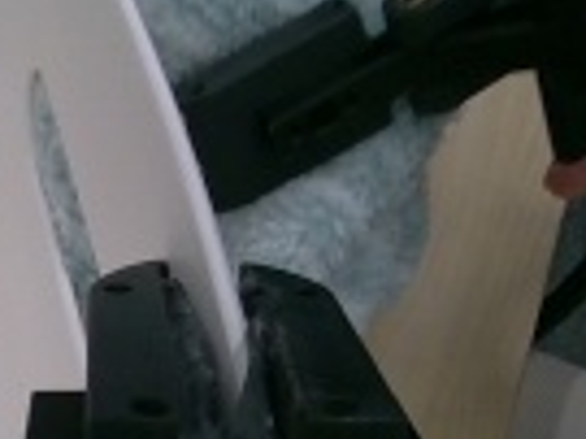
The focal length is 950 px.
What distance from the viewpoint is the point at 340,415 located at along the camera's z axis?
0.261 ft

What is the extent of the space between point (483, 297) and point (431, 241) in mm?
25

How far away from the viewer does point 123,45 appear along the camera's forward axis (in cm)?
12.7

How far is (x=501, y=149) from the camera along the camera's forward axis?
1.169 feet

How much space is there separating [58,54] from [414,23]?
0.061 metres

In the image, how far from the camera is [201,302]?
0.348 ft

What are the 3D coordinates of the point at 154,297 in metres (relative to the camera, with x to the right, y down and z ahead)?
(-0.015, 0.008, 0.101)

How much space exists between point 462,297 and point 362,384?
226mm

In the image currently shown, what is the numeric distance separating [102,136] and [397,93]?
0.049m

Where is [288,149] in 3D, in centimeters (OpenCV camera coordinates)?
(-0.1, -1.1, 16.3)

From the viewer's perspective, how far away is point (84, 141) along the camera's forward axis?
0.530ft

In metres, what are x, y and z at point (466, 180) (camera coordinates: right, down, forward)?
(0.058, -0.013, 0.343)

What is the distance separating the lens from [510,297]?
310 millimetres

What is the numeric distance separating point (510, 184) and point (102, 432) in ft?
0.936

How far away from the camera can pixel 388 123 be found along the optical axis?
0.169 metres

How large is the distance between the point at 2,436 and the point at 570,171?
13.8 centimetres

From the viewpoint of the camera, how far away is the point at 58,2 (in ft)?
0.526

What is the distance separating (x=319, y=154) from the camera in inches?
6.55
